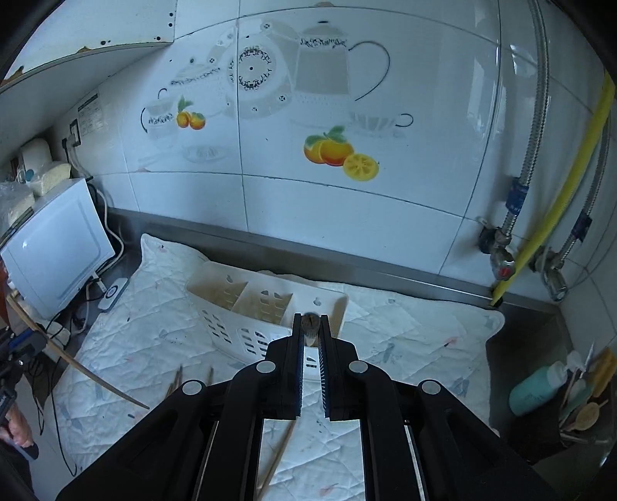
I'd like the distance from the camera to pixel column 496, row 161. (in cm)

The depth is 20.9 cm.

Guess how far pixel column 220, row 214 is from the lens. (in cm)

I'd say 40.6 cm.

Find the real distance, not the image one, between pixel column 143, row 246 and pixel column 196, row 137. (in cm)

Straight line: 32.5 cm.

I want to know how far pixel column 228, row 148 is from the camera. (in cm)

Estimated at 31.6 cm.

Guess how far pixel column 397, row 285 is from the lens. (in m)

Somewhere near 0.354 m.

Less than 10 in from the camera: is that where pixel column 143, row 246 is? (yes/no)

No

